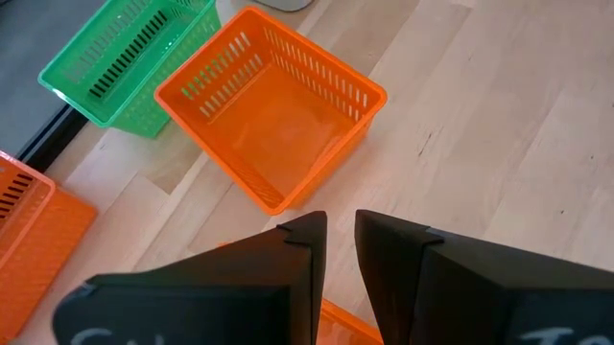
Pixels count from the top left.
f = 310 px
The sideways direction that takes the gripper toward the orange basket at (273, 105) is left.
The way the orange basket at (273, 105) must go, vertically in the frame, to land at the green basket at (141, 34) is up.
Since the orange basket at (273, 105) won't move, the green basket at (141, 34) must go to the right in the image to meet it.
